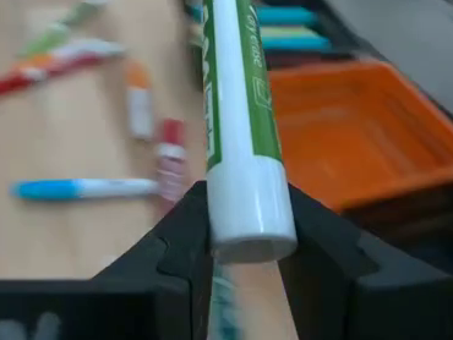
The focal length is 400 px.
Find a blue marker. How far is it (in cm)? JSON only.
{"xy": [85, 187], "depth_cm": 25.2}
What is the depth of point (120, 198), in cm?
26.2
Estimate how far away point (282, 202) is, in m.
0.081
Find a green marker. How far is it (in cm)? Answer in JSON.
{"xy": [54, 37], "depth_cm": 37.0}
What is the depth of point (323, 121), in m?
0.329
